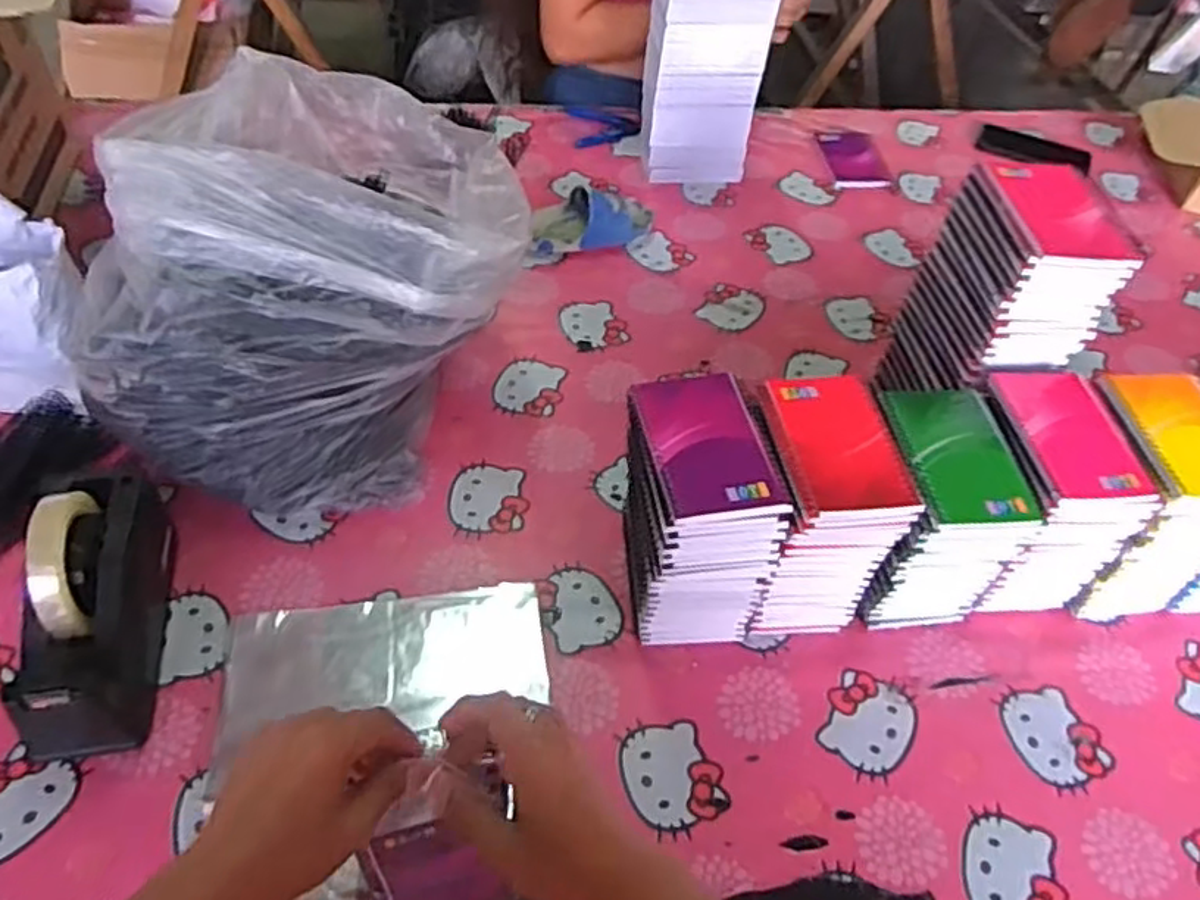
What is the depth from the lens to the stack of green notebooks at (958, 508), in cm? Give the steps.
Edge pixels: (952, 390), (952, 622)
Real span across the line of sight ~ 19.5 cm
Apparent span = 622 - 390 = 232 px
Focal length ~ 860 px
Depth = focal length * real span / apparent span = 860 * 19.5 / 232 = 72.3 cm
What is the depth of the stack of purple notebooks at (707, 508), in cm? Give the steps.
Edge pixels: (709, 373), (707, 643)
Real span across the line of sight ~ 22.0 cm
Apparent span = sqrt((709 - 707)**2 + (643 - 373)**2) = 270 px
Depth = focal length * real span / apparent span = 860 * 22.0 / 270 = 70.1 cm
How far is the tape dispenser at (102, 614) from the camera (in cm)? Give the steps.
Edge pixels: (111, 474), (69, 759)
Real span across the line of sight ~ 21.7 cm
Apparent span = sqrt((111 - 69)**2 + (759 - 474)**2) = 288 px
Depth = focal length * real span / apparent span = 860 * 21.7 / 288 = 64.8 cm
